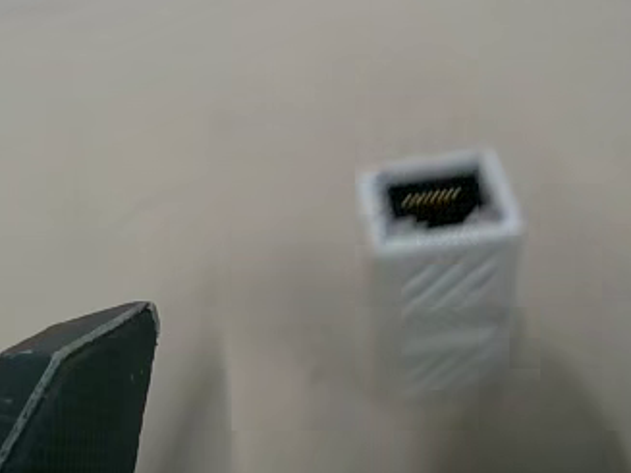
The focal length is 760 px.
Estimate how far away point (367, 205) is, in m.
0.106
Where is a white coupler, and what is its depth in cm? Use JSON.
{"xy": [440, 271], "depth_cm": 10.1}
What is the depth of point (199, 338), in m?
0.125
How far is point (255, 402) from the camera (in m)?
0.116
